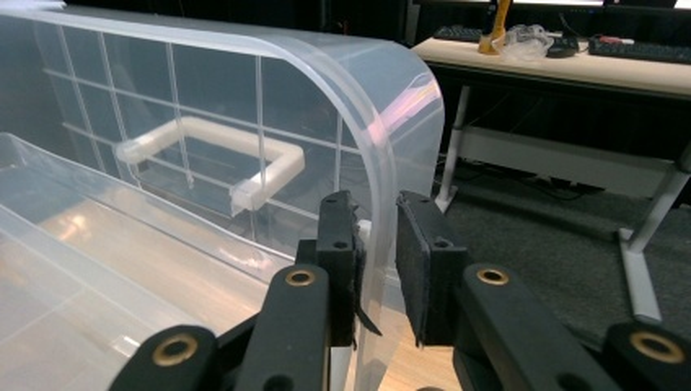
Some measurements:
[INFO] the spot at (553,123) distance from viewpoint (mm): 1502
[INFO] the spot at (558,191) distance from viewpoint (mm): 1705
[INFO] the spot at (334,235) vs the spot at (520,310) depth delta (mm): 23
